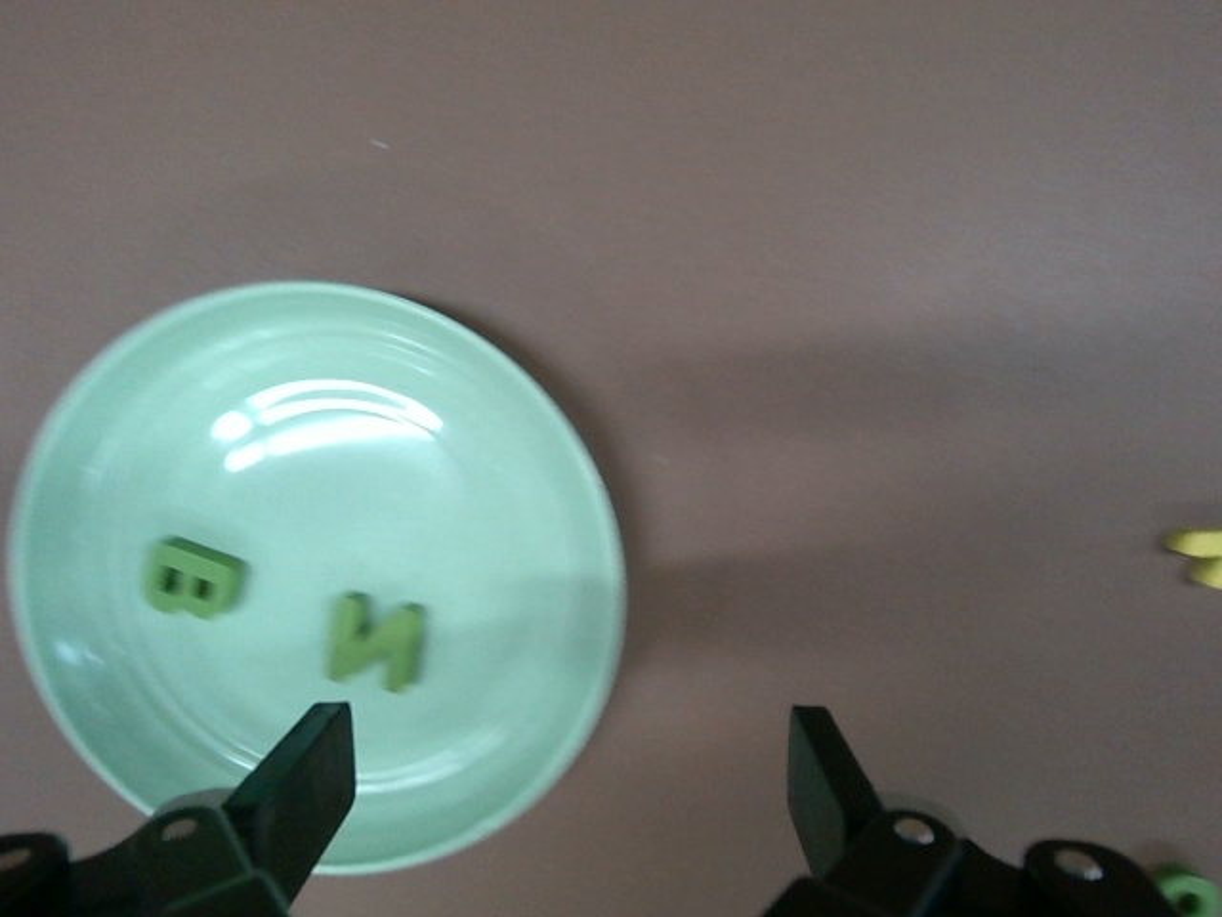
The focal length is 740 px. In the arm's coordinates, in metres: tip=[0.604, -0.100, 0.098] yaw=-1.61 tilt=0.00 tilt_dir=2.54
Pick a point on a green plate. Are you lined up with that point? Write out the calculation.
Green plate: at (554, 478)
Where the gripper would land: (586, 630)
Gap right in the picture ≈ -0.010 m
Gap up in the picture ≈ 0.051 m
Picture right, in the arm's axes = (cos(yaw), sin(yaw)) = (cos(-1.61), sin(-1.61)) = (-0.039, -0.999)
Picture up, in the arm's axes = (-sin(yaw), cos(yaw)) = (0.999, -0.039)
Move = gap right × picture right + gap up × picture up = -0.010 × (-0.039, -0.999) + 0.051 × (0.999, -0.039) = (0.051, 0.008) m
Goal = tip + move = (0.604, -0.100) + (0.051, 0.008) = (0.655, -0.092) m
Length of the move = √(0.051² + 0.008²) = 0.052 m
Lined up (within 0.02 m)? 0.052 ≥ 0.02, so no
